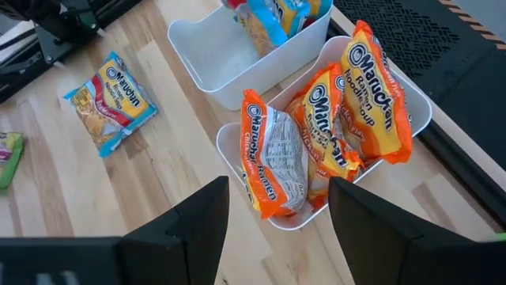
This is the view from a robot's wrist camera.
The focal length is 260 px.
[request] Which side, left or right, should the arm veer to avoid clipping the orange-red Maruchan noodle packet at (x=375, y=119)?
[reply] Left
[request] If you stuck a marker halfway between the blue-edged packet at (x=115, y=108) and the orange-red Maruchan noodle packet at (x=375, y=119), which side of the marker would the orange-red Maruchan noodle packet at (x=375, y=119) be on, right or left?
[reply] Right
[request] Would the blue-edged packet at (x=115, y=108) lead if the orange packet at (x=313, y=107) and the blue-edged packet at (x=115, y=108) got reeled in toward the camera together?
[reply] No
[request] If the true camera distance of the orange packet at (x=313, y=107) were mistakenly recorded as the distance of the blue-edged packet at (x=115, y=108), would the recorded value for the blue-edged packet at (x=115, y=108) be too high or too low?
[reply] Too low
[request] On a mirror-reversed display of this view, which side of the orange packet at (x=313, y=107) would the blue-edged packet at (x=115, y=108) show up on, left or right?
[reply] Right
